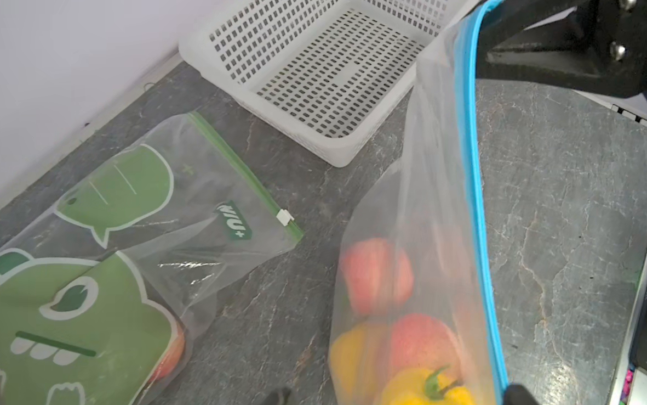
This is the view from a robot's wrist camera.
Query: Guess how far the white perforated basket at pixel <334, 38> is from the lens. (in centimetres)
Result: 61.5 cm
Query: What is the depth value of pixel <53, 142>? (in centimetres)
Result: 57.5 cm
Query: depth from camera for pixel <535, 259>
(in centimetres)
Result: 41.8 cm
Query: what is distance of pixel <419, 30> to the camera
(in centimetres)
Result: 59.4 cm
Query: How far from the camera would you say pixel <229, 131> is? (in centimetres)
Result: 55.2 cm
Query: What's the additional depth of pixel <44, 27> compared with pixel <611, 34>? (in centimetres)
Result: 39.7 cm
